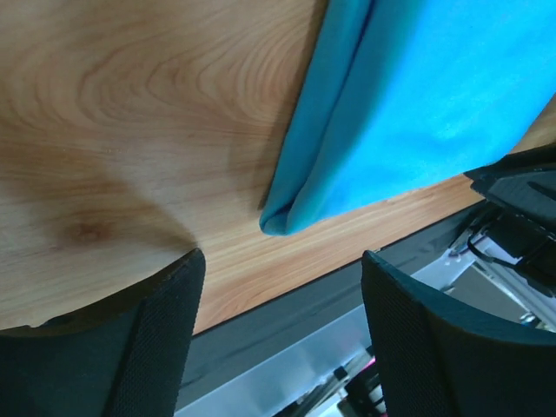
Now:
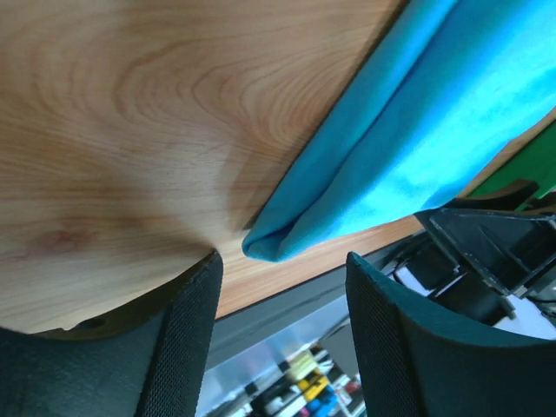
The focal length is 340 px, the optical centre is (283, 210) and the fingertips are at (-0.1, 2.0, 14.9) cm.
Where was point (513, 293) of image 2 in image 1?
out of view
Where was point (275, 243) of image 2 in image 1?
[284, 218]
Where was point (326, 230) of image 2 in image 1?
[322, 201]
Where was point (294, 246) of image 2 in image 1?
[300, 218]
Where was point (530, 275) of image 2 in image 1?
out of view
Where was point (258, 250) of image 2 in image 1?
[272, 227]
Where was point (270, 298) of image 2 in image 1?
[325, 276]
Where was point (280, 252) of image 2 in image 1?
[288, 226]
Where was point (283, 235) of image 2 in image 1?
[288, 210]
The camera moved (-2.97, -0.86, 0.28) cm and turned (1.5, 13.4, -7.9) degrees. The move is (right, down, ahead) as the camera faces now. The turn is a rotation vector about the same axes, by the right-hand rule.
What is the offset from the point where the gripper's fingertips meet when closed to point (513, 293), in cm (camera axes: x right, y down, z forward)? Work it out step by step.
Match in image 1: out of view, so can't triangulate
Depth by eye ≈ 25.8 cm
Right of the camera ≈ 17.7 cm
Down from the camera ≈ 6.3 cm
Offset = (right, down, depth) - fingertips = (17.7, 6.3, 25.8) - (-0.1, 2.0, 14.9) = (17.8, 4.3, 10.9) cm
Would the fingertips close on that exact spot? no
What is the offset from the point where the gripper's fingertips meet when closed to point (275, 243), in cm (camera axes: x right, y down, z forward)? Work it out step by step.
Match in image 1: (284, 218)
Lens distortion: small
Corrected for the turn = (284, 218) rotated by (-1.5, -13.4, 7.9) degrees = (201, 222)
Parallax in x = 201 - 275 = -74 px
Pixels from centre = 201 - 283 = -82 px
Depth = (focal length · move right - pixels from centre · move ahead) / parallax = (340 · (-2.97) - (-82) · 0.28) / (-74) = (-1009.8 - (-22.96)) / (-74) = -986.84 / (-74) = 13.3 cm
Right of the camera = (x - centre x) · depth / focal length = (275 - 283) · 13.3 / 340 = -0.3 cm
Down from the camera = (y - centre y) · depth / focal length = (243 - 210) · 13.3 / 340 = 1.3 cm
Offset = (right, down, depth) - fingertips = (-0.3, 1.3, 13.3) - (-0.1, 2.0, 14.9) = (-0.2, -0.7, -1.6) cm
Would the fingertips close on that exact spot? maybe
